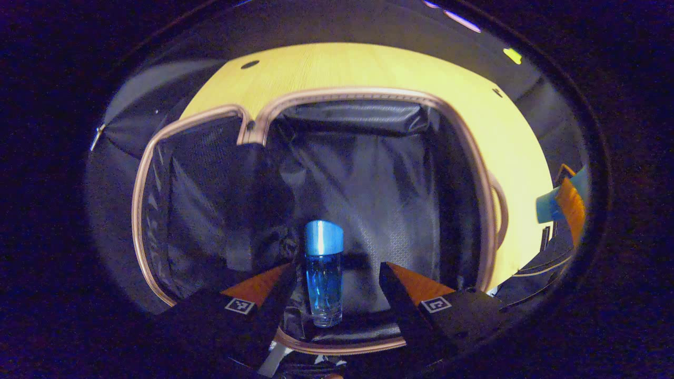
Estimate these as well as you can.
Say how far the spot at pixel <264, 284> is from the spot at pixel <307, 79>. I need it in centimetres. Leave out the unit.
32.1
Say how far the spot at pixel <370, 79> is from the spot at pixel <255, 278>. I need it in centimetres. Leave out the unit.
33.7
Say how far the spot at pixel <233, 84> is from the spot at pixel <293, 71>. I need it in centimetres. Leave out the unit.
14.1
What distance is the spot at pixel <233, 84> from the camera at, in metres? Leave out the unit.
0.234
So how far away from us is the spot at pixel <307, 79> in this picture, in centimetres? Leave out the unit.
22.5
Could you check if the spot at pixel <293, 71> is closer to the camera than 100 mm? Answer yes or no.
No.
